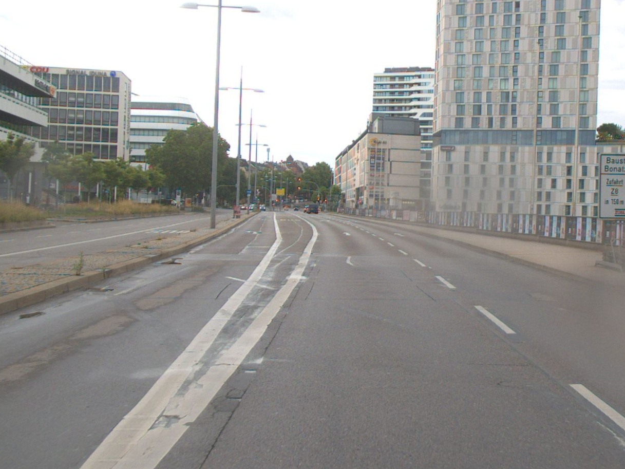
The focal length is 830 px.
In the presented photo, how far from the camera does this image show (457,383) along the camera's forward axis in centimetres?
729

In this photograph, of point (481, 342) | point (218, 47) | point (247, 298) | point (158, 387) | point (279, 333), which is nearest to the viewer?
point (158, 387)

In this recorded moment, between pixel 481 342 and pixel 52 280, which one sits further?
pixel 52 280

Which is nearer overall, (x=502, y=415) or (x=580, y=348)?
(x=502, y=415)

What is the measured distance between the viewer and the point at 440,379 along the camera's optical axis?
741cm

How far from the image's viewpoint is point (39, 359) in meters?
8.39

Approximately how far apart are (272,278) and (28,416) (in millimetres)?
11478

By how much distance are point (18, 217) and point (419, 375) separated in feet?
151

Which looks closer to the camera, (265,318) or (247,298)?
(265,318)

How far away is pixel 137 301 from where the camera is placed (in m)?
13.7

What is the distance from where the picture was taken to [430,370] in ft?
26.0

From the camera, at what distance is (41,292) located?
1348 centimetres

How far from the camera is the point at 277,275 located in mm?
18517

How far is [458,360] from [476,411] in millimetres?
2223

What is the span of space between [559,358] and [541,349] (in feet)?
2.31

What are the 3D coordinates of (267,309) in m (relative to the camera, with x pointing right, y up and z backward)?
(-0.65, -1.05, -12.35)

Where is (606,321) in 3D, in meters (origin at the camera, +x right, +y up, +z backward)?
(4.06, -1.16, -11.17)

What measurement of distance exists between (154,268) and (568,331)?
11.9 metres

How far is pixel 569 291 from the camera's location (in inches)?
600

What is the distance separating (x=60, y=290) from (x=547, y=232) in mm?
25217

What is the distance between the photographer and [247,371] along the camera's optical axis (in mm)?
7880

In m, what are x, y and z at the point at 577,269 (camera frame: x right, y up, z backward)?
(6.32, -0.82, -19.35)

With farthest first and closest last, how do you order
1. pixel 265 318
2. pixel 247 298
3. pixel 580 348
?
1. pixel 247 298
2. pixel 265 318
3. pixel 580 348
